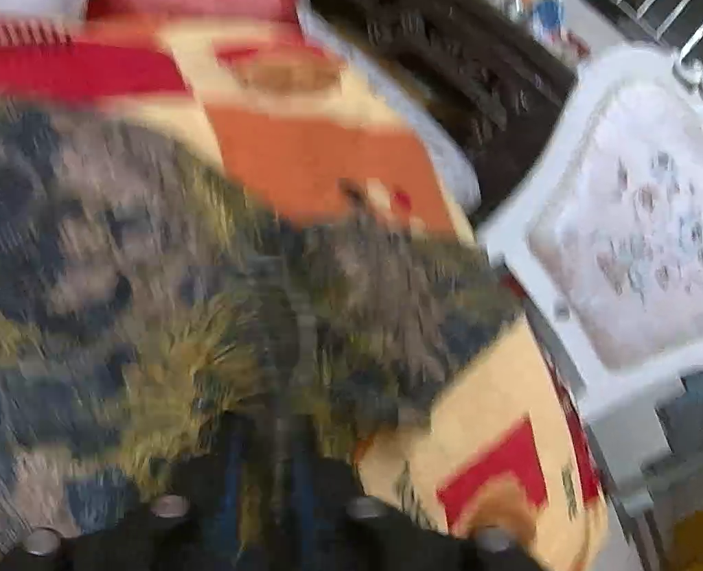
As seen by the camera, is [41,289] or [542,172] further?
[542,172]

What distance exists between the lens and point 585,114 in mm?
510

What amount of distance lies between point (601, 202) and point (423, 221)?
0.327 meters

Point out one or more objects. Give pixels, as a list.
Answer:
- white chair (651, 233)

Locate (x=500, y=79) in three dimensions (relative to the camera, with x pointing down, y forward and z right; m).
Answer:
(-0.452, 0.814, 0.349)

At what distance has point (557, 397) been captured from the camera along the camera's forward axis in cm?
41.4

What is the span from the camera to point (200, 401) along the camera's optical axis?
0.156 metres

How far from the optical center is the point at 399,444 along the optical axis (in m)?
0.262

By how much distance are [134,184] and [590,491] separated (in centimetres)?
54.8

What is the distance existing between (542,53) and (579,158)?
0.365 metres

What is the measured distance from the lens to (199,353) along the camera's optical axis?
162mm

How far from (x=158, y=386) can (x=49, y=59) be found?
0.744ft

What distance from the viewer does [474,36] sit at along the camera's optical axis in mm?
810

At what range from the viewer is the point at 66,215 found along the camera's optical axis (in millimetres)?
139

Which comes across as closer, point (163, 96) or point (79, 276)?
point (79, 276)

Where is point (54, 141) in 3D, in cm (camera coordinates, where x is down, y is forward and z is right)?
(-6.9, 14.6, -12.8)

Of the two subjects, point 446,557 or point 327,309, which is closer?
point 446,557

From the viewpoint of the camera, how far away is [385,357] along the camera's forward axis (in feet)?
0.734
